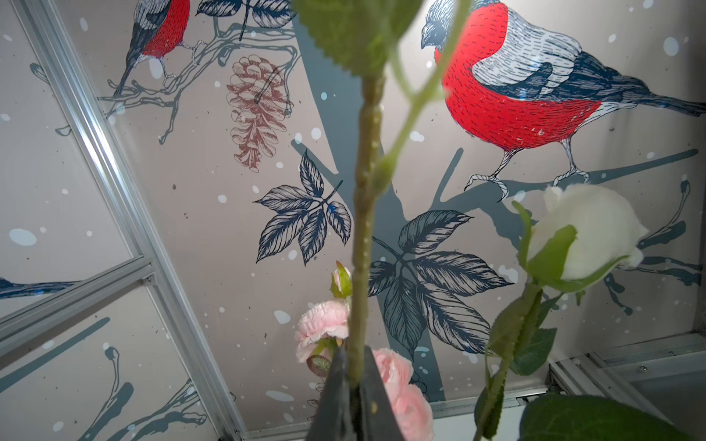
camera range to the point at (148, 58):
418mm.
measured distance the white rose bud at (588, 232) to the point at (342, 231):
353mm.
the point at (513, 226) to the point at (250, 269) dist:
493mm.
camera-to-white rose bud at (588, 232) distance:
131mm.
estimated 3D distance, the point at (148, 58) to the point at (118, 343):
465mm.
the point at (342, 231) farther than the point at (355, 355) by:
377mm.
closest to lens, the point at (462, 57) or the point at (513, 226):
The point at (462, 57).
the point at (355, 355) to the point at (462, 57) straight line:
428mm.
